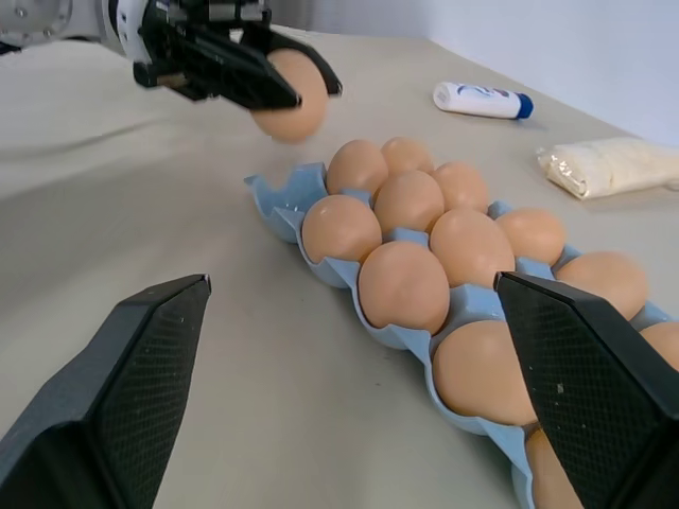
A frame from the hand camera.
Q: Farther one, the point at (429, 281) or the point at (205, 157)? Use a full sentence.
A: Ranking the point at (429, 281) and the point at (205, 157) by depth, the farther comes out as the point at (205, 157).
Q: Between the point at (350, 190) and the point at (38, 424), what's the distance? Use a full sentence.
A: The point at (38, 424) lies at a distance from the point at (350, 190) of about 22 cm.
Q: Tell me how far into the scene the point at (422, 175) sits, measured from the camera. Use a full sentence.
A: From where the picture was taken, the point at (422, 175) is about 25 cm away.
